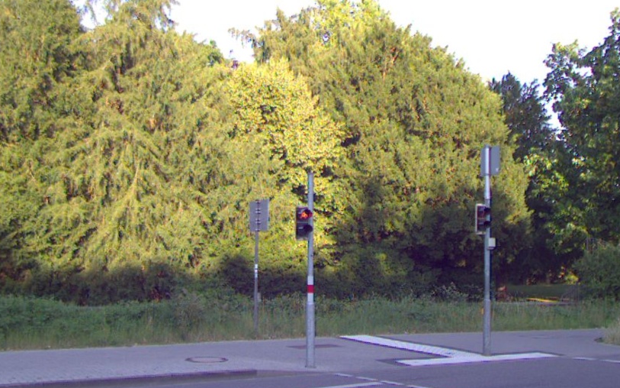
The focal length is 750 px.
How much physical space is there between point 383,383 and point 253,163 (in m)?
25.6

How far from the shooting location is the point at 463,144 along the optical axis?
39.8 meters

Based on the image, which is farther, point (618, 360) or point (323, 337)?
point (323, 337)

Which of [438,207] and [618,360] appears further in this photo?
[438,207]

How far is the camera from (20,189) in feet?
111

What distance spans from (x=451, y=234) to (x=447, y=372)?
28.3 meters

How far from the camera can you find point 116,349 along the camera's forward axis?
14.6 metres

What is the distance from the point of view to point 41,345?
589 inches

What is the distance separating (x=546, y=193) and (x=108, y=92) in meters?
29.7

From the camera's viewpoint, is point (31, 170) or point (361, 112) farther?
point (361, 112)

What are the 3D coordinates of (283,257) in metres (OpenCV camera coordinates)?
(-1.24, 2.76, 34.00)

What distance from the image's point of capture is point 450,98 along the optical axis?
4024 centimetres

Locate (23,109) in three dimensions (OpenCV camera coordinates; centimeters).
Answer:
(-1344, -380, 3503)

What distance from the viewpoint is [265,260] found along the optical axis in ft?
110

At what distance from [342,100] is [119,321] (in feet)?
84.6

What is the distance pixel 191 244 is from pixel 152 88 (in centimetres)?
813

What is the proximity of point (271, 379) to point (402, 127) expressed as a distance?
31606 millimetres

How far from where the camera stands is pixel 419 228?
37918mm

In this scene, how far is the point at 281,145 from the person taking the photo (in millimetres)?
38698

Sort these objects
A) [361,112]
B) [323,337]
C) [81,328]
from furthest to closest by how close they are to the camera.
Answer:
1. [361,112]
2. [323,337]
3. [81,328]

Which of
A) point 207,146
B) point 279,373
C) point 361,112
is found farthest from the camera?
point 361,112

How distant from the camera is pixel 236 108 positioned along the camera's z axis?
3939cm

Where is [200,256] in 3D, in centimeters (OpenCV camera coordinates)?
(-487, 265, 3289)
